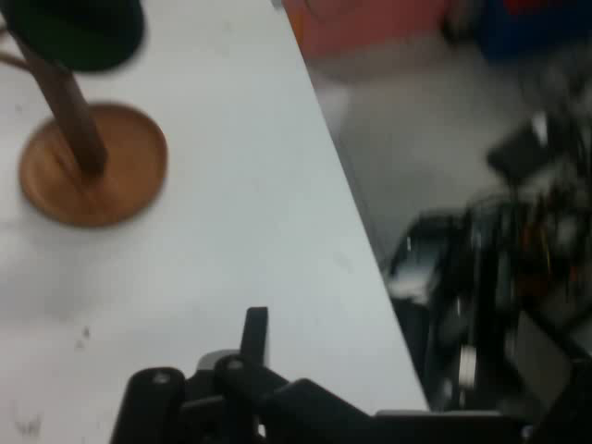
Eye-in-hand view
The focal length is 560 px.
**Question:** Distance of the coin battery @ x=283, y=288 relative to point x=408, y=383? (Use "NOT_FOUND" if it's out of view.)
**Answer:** NOT_FOUND

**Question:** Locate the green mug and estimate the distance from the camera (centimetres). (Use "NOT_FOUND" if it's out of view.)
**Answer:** x=79, y=33, 37 centimetres

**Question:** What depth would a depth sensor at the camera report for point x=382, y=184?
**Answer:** 131 centimetres

